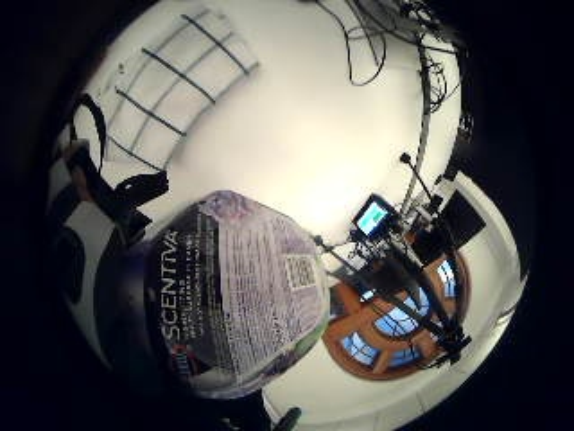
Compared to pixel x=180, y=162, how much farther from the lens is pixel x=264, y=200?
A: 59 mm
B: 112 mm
B
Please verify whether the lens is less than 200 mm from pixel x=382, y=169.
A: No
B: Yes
A
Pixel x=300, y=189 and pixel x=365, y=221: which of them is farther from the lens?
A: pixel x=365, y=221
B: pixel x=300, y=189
A
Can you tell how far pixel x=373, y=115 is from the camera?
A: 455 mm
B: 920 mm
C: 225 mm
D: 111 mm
C
